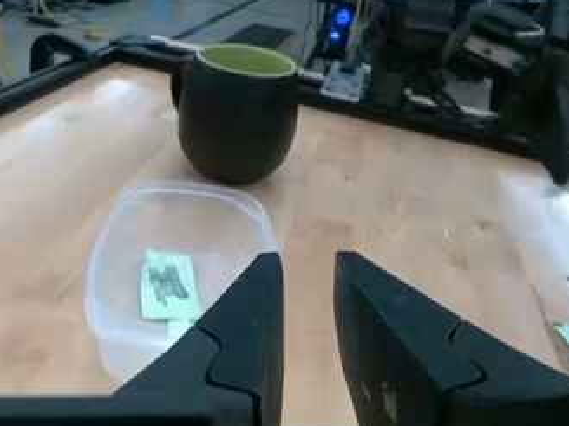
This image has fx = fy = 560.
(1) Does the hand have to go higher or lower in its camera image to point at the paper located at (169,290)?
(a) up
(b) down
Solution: b
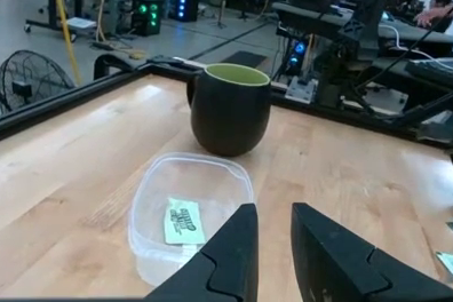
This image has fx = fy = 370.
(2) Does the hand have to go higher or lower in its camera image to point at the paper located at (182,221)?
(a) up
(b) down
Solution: b
